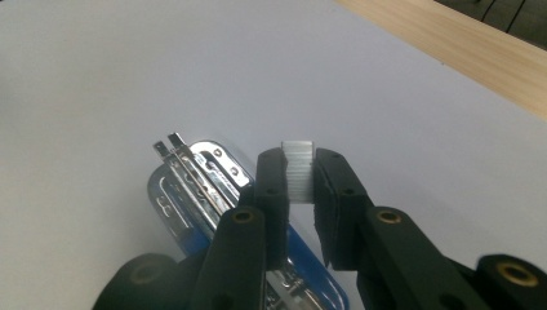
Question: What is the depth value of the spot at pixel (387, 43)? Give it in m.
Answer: 0.237 m

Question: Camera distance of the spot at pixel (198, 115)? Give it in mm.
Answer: 214 mm

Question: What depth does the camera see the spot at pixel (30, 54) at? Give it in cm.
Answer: 26.7 cm

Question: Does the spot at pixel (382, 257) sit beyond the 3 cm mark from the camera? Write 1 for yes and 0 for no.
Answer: 1

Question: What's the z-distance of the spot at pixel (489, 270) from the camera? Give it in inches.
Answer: 2.2 in

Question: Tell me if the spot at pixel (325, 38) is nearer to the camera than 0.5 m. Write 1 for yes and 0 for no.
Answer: 1

